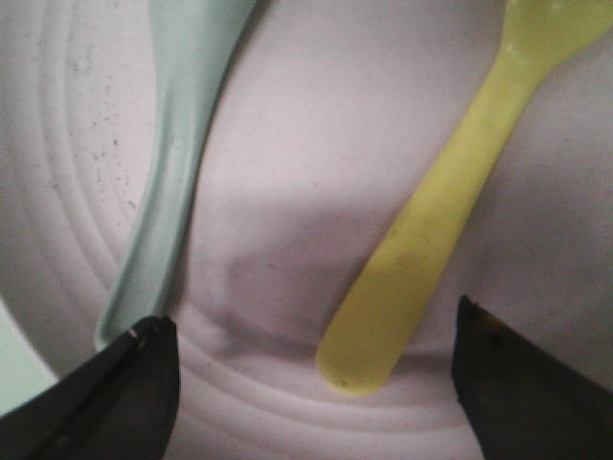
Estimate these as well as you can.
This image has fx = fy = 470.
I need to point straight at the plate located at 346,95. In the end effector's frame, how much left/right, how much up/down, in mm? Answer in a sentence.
The sideways and vertical offset from the gripper's axis to the plate located at 346,95 is 9 millimetres to the right and 57 millimetres up.

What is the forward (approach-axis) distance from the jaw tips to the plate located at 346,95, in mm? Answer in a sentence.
Along the tool axis, the plate located at 346,95 sits beyond the tool tip by 36 millimetres.

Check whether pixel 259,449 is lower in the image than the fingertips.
Yes.

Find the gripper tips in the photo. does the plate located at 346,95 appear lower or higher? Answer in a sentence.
In the photo, the plate located at 346,95 appears higher than the gripper tips.

